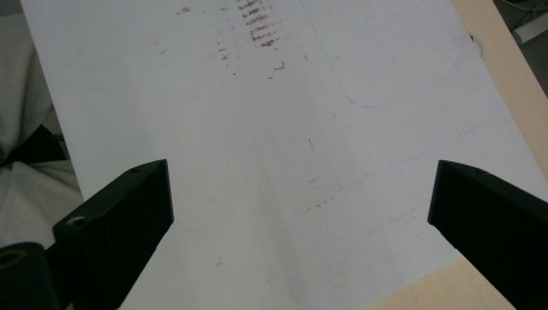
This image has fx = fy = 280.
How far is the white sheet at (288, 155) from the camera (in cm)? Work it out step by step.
Real size: about 53.5 cm
Edge pixels: (71, 155), (531, 155)
Apparent size = 531 - 71 = 460 px
Depth = focal length * real size / apparent size = 280 * 53.5 / 460 = 32.6 cm
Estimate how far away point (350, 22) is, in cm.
35.3
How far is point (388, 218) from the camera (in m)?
0.312
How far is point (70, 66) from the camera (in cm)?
29.7
